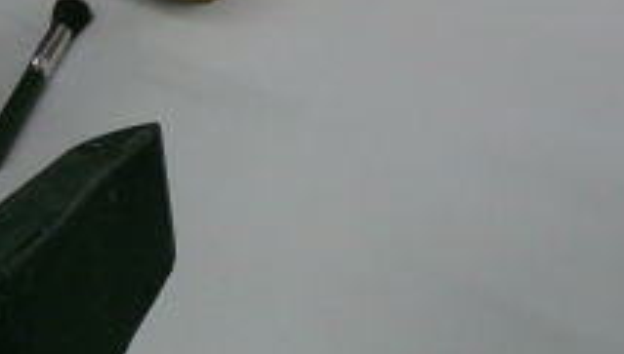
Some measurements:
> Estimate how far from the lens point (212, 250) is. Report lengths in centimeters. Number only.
27.1
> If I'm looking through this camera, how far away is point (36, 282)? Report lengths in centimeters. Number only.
6.8
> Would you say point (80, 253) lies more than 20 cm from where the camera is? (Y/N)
N.
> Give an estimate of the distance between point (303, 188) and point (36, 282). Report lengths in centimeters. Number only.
21.6
